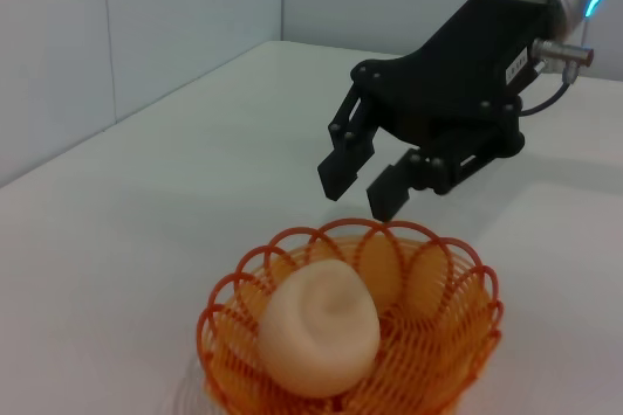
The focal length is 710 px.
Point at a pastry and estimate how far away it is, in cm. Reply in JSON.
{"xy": [319, 327], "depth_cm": 33.4}
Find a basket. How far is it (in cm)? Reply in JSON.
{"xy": [431, 368], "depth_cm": 36.0}
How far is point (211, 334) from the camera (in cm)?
34.2
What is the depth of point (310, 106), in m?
0.739
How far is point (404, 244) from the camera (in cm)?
42.3
